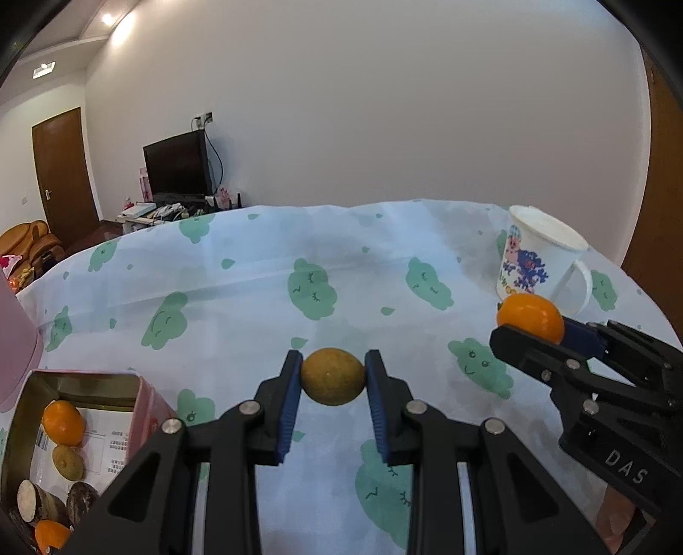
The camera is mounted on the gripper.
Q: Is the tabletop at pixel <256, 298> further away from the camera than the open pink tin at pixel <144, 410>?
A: yep
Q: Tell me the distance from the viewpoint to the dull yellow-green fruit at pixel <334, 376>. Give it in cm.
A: It's roughly 9.8 centimetres from the lens.
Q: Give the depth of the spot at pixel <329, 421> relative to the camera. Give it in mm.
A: About 144 millimetres.
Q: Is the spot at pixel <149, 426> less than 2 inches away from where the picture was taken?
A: nope
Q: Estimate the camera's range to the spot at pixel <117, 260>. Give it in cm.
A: 21.4 centimetres or so.
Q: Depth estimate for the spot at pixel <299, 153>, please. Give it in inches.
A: 48.2 inches.
